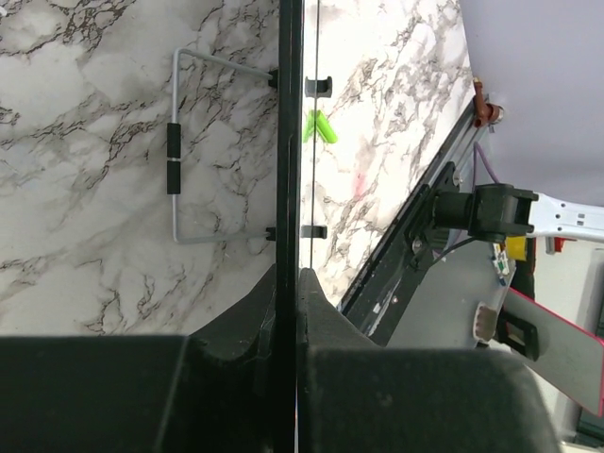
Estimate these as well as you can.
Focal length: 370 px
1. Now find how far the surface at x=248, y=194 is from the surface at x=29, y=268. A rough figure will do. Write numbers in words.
eighteen centimetres
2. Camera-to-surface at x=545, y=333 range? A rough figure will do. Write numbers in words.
one hundred nine centimetres
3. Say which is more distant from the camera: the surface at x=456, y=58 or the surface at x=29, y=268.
the surface at x=456, y=58
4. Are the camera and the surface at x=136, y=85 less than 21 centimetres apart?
no
